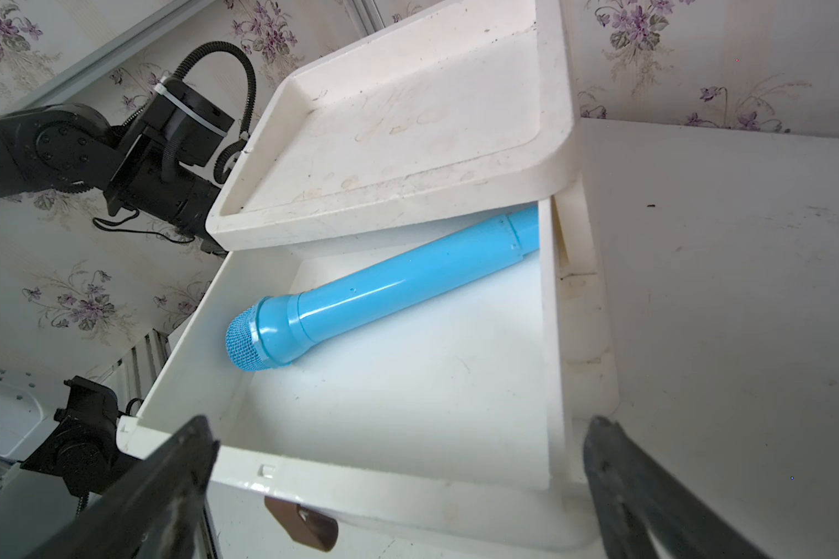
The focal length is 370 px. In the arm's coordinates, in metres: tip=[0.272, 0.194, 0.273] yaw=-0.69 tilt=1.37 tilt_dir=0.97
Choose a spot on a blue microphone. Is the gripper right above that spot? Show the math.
Blue microphone: at (284, 324)
Spot straight below the gripper: (453, 498)
Offset right in the picture ≈ -0.115 m
Offset up in the picture ≈ 0.118 m
Picture right, in the arm's axes = (cos(yaw), sin(yaw)) = (cos(-0.69), sin(-0.69)) = (0.771, -0.637)
Picture up, in the arm's axes = (-sin(yaw), cos(yaw)) = (0.637, 0.771)
Move = offset right × picture right + offset up × picture up = -0.115 × (0.771, -0.637) + 0.118 × (0.637, 0.771) = (-0.013, 0.164) m
Target = tip + move = (0.272, 0.194) + (-0.013, 0.164) = (0.259, 0.358) m
Length of the move = √((-0.013)² + 0.164²) = 0.165 m
Lined up (within 0.02 m)? 0.165 ≥ 0.02, so no
